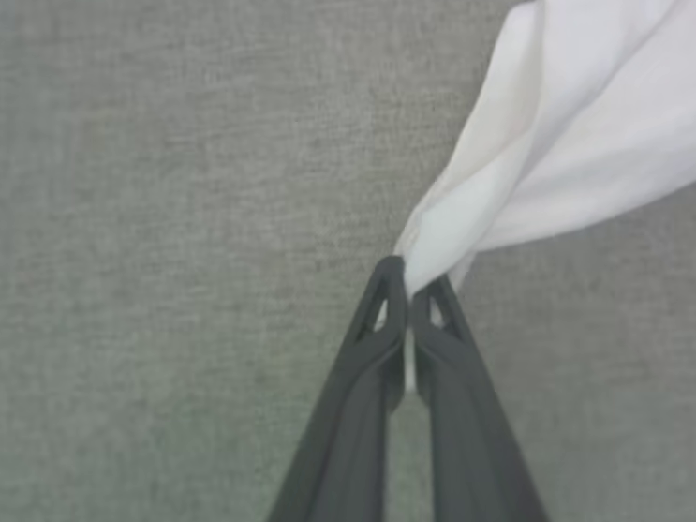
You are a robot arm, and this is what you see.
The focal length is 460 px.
In this image, the depth of the spot at <593, 82> is roughly 11.3 cm.
The spot at <27, 238> lies at roughly 14.3 cm from the camera.
The camera is separated from the spot at <593, 109> by 11.7 cm.
Looking through the camera, the spot at <343, 302> is about 13.0 cm away.
The spot at <375, 221> and the spot at <27, 238> sit about 9.7 cm from each other.
The spot at <667, 163> appears at a camera distance of 11.5 cm.
From the viewpoint of this photo, the spot at <375, 221> is 13.0 cm away.
